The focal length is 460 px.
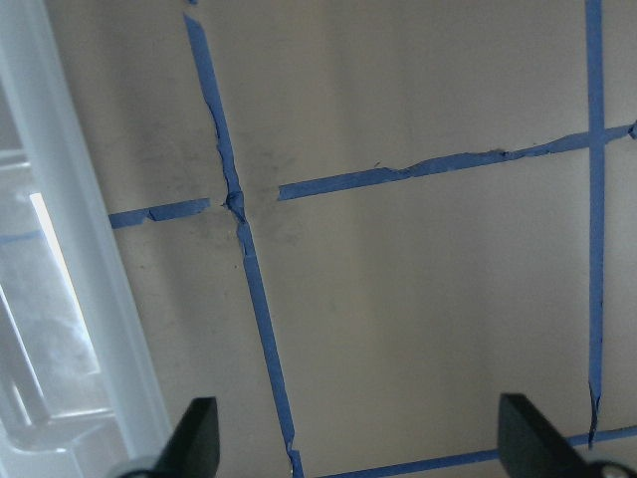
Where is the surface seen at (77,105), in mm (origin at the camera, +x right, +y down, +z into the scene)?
(-154, -81, 285)

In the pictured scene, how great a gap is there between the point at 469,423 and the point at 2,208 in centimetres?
37.1

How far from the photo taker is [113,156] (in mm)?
294

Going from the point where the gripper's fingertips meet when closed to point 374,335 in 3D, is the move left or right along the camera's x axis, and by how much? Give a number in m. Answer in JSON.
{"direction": "right", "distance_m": 0.026}

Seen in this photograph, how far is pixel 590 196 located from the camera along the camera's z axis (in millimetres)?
311

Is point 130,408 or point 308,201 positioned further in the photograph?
point 130,408

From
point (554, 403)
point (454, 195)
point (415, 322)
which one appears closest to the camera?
point (454, 195)

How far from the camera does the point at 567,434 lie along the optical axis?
0.37 metres

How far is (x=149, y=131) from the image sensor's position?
29.1 centimetres

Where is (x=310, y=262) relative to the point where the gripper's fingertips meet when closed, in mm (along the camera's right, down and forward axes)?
(-21, -42, 159)

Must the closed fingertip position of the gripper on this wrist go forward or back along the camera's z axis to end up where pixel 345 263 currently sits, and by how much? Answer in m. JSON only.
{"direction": "forward", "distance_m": 0.160}

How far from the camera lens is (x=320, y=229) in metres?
0.31

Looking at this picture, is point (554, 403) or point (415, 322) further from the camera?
point (554, 403)

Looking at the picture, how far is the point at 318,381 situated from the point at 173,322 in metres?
0.12

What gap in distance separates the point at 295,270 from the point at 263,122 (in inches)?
3.99

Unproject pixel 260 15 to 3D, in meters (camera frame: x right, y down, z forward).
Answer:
(-0.038, -0.131, 0.273)

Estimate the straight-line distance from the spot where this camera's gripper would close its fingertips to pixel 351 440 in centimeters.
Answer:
22.8

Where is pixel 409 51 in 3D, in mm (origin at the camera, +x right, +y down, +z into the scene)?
(52, -113, 281)

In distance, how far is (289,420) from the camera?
35.5 cm

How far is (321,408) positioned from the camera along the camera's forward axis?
1.160 feet

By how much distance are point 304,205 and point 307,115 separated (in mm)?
59

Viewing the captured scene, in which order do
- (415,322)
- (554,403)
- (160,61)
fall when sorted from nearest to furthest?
(160,61), (415,322), (554,403)

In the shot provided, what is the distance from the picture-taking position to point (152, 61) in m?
0.28

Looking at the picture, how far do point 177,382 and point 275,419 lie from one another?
0.08 meters

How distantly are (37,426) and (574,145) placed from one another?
0.44 metres

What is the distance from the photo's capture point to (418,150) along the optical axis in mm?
299

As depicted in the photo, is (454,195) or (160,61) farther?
(454,195)
